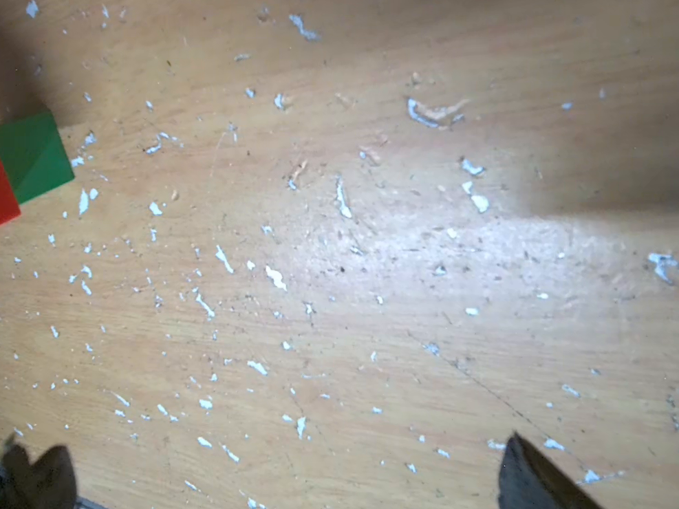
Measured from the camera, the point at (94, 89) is 171 mm away.
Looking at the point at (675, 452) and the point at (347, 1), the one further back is the point at (675, 452).
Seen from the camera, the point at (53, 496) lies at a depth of 89 mm.
